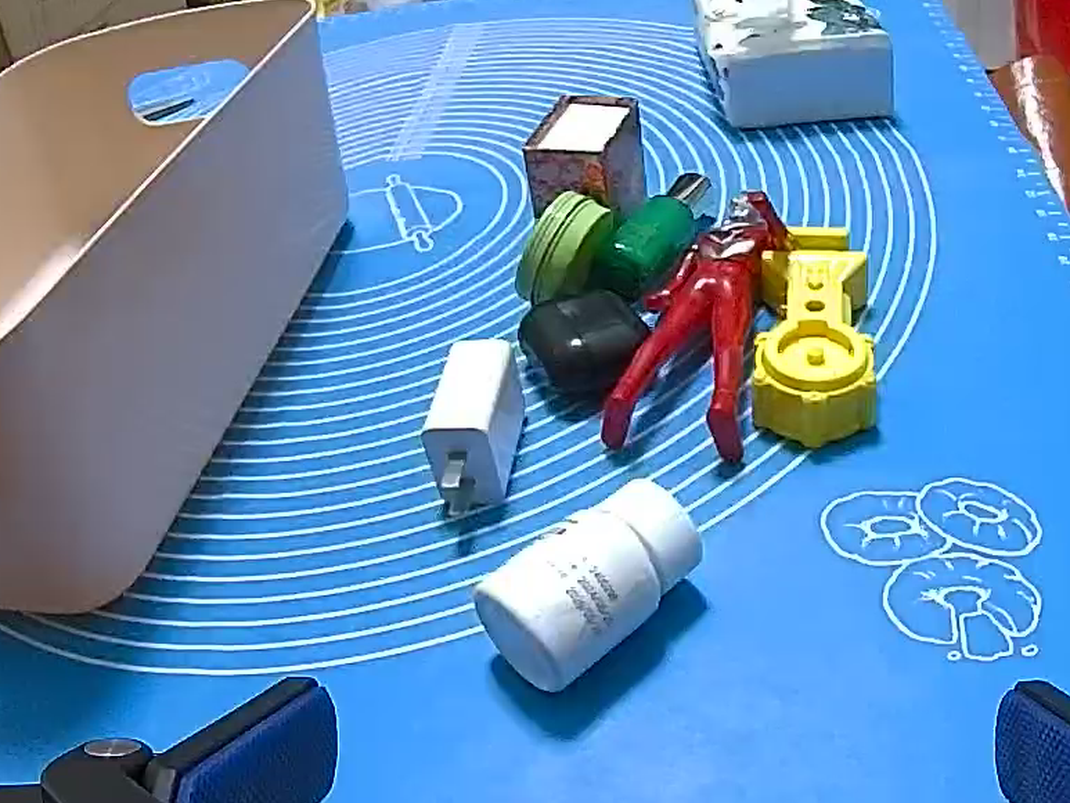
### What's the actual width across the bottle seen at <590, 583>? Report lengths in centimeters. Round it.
4 centimeters

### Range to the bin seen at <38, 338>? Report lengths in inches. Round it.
10 inches

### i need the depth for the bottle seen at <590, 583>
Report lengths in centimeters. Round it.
28 centimeters

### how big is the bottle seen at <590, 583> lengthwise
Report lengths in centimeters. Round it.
7 centimeters

